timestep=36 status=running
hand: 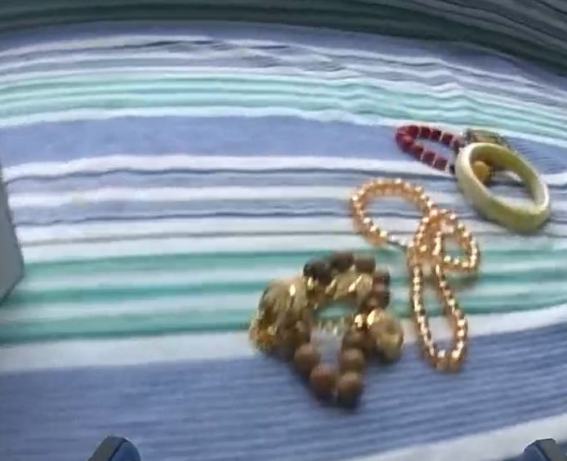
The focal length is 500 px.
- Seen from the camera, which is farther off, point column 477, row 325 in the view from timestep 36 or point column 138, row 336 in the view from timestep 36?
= point column 477, row 325 in the view from timestep 36
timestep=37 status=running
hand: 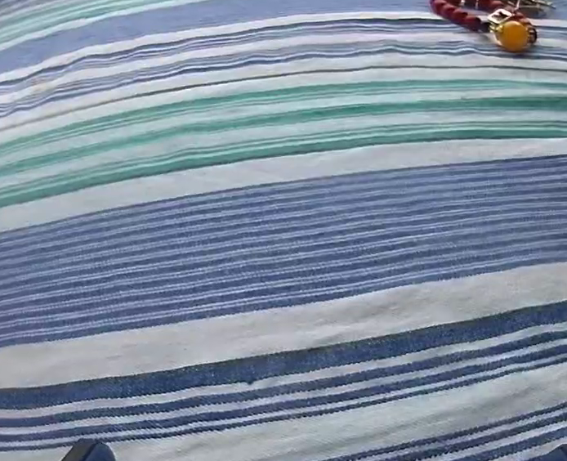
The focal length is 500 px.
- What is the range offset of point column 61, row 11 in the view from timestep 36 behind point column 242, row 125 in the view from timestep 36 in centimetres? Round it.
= 11
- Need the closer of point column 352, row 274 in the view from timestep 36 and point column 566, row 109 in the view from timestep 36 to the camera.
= point column 352, row 274 in the view from timestep 36
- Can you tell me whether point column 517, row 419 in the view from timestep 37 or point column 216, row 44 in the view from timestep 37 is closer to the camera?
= point column 517, row 419 in the view from timestep 37
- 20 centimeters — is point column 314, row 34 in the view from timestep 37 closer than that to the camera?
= no
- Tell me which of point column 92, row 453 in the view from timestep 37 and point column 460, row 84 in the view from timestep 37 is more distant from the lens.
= point column 460, row 84 in the view from timestep 37
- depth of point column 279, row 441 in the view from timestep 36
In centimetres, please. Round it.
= 18
